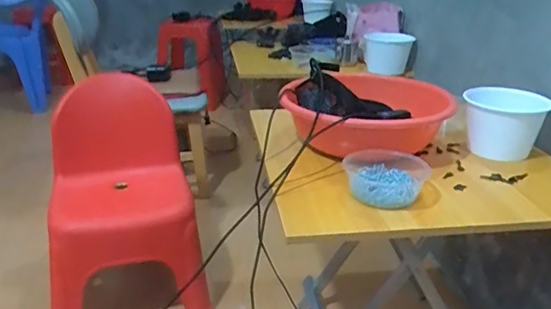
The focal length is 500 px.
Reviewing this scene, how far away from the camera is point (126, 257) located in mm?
1214

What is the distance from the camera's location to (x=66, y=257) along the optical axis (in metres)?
1.199

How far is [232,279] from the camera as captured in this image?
4.704 ft

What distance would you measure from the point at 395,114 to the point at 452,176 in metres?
0.159

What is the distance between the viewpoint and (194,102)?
179.0 centimetres

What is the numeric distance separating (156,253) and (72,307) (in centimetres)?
25.0

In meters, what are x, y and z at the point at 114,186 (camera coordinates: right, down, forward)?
(-0.428, 0.085, 1.336)

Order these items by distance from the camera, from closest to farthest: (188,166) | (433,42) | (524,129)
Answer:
1. (524,129)
2. (433,42)
3. (188,166)

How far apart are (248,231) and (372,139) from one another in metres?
0.527

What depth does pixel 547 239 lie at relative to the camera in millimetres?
1034

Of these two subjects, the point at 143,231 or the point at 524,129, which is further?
the point at 143,231

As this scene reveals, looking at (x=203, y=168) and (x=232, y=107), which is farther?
(x=232, y=107)

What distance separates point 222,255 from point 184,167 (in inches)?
24.03

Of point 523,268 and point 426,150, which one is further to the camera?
point 523,268

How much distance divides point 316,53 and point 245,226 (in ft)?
2.145

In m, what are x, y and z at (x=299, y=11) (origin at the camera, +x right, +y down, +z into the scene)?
(0.126, -0.742, 2.586)

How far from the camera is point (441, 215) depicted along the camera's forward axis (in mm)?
831

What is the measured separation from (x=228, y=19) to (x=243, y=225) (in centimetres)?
133.0

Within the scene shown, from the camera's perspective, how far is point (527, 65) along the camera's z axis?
3.582 feet

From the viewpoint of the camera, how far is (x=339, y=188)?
905mm

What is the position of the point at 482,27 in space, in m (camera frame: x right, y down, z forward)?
(0.486, -0.300, 1.176)

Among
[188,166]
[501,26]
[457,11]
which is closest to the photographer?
[501,26]

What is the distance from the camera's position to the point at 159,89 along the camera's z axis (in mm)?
1682
